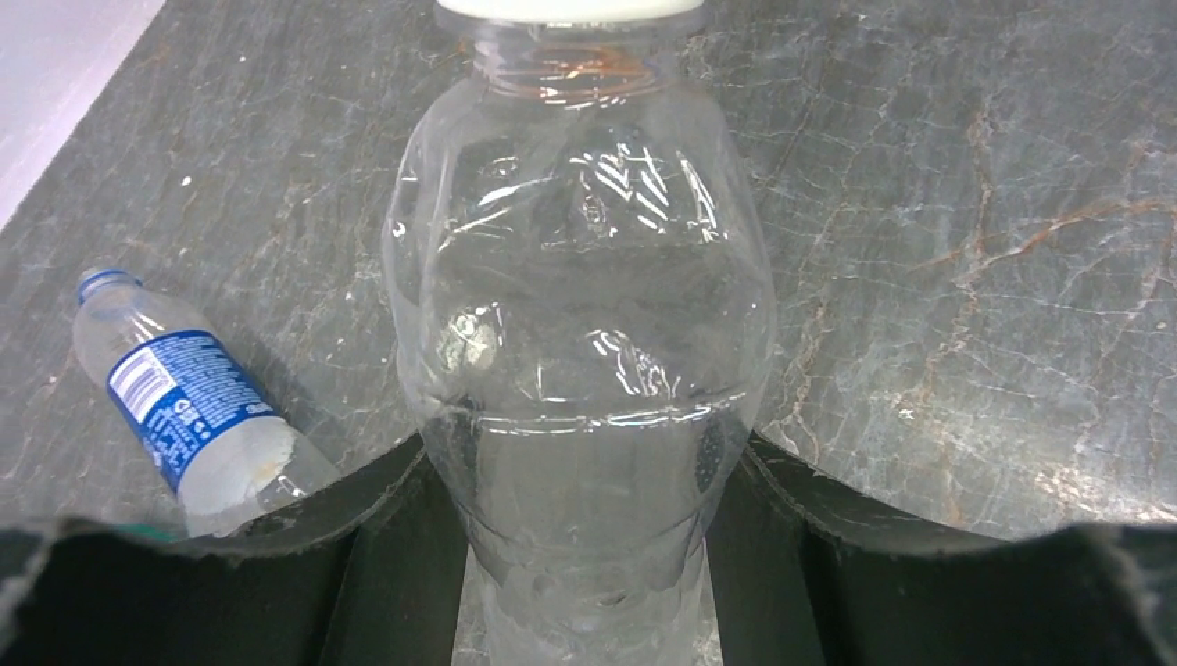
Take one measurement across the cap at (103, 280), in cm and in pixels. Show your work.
Physical size ~ 2.9 cm
Opposite edges: (78, 289), (127, 273)
Size in the image = sqrt((127 - 78)**2 + (289 - 273)**2) = 52 px
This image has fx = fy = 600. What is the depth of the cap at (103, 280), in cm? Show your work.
Distance = focal length * physical size / size in the image = 600 * 2.9 / 52 = 33.5 cm
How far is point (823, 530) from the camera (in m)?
0.071
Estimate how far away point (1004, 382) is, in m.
0.231
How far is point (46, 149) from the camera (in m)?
0.470
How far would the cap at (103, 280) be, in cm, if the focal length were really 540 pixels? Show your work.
Distance = focal length * physical size / size in the image = 540 * 2.9 / 52 = 30.1 cm
